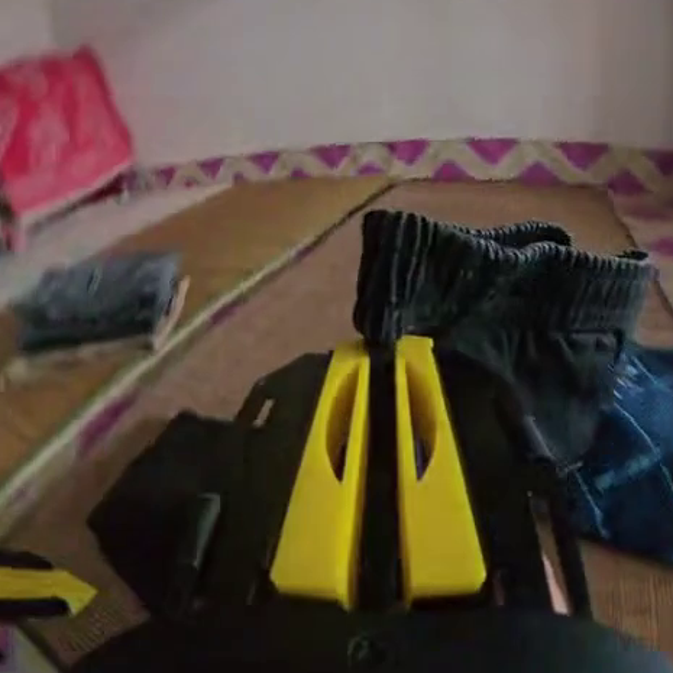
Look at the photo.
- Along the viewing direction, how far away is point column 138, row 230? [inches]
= 73.2
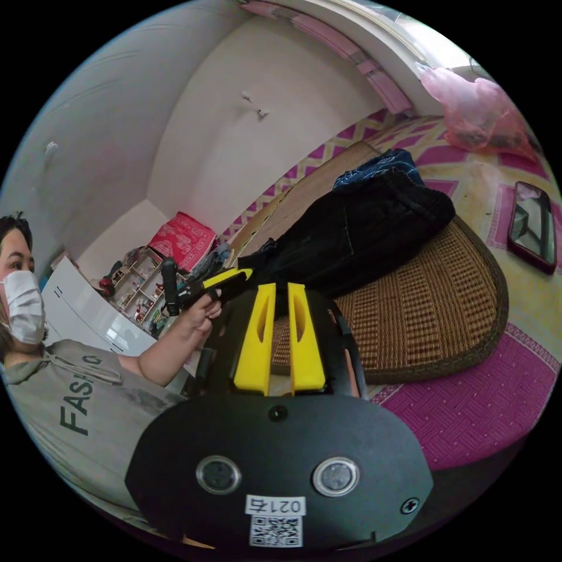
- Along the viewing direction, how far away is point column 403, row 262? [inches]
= 9.4
